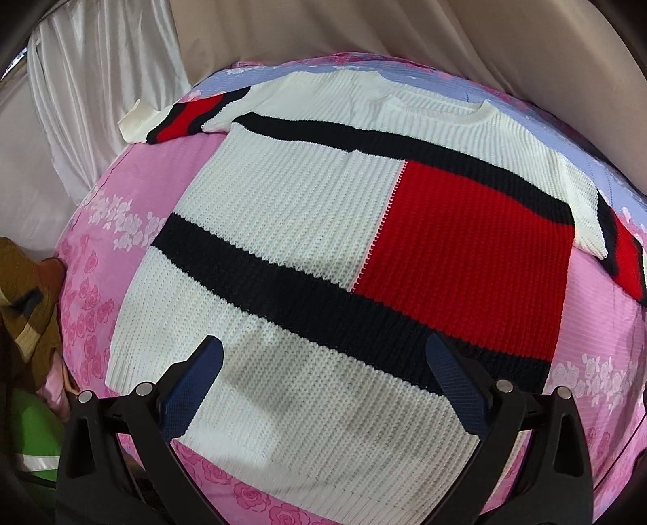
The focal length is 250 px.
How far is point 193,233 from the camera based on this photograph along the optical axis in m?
0.22

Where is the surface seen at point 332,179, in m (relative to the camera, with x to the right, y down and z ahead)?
(0.009, -0.081, 0.237)

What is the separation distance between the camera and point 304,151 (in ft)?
0.85

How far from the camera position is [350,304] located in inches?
7.23

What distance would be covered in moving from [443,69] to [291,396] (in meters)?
0.64

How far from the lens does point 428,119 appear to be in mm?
270

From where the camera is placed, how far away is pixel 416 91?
1.029ft

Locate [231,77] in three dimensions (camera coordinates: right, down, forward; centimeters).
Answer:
(-20.3, -41.5, 41.7)

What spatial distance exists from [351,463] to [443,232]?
0.20 meters

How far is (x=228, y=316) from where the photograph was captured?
18.9 cm

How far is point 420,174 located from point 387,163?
0.04 metres

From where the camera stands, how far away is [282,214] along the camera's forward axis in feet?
0.73

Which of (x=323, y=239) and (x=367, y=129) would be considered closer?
(x=323, y=239)

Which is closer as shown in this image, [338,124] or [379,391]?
[379,391]

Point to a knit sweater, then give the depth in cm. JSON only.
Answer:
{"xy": [324, 226], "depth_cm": 21.4}

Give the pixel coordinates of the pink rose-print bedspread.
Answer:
[101, 307]

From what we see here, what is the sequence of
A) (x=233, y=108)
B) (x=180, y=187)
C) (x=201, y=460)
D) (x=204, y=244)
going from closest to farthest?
(x=201, y=460) → (x=204, y=244) → (x=180, y=187) → (x=233, y=108)

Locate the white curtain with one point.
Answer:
(81, 101)

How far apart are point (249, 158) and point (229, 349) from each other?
206mm

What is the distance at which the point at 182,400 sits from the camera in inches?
2.71
